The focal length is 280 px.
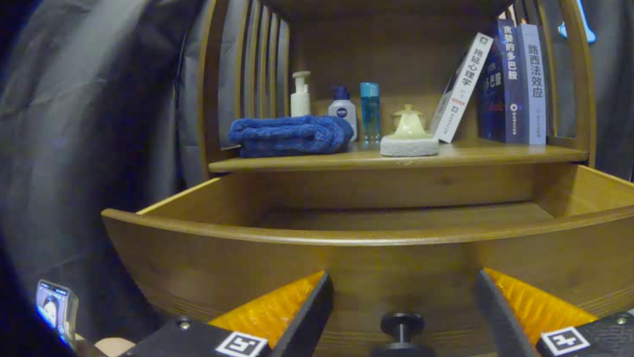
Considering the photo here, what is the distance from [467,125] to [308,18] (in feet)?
1.669

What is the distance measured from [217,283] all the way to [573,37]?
1.707 feet

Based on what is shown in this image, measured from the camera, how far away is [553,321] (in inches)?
2.46

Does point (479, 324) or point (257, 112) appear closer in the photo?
point (479, 324)

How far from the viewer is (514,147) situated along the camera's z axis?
0.344 metres

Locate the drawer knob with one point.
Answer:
(403, 345)

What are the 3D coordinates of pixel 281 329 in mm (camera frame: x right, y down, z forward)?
(-19, 66, 94)

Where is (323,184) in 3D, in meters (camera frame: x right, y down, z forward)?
(0.011, 0.012, 0.474)

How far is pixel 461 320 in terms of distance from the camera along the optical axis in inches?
5.25

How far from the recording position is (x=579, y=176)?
0.243m

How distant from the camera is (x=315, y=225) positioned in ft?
1.460

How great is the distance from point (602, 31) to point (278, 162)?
1065mm

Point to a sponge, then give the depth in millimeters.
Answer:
[410,146], 306 millimeters

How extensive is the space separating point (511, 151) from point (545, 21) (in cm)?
29.2

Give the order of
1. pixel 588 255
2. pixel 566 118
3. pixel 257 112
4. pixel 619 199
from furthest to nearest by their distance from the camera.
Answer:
pixel 257 112 > pixel 566 118 > pixel 619 199 > pixel 588 255

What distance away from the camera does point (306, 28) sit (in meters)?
0.639

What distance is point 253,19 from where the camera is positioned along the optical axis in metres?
0.490

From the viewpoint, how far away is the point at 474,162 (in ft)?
0.940

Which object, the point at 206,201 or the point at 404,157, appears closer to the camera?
the point at 404,157

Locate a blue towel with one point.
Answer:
(290,135)
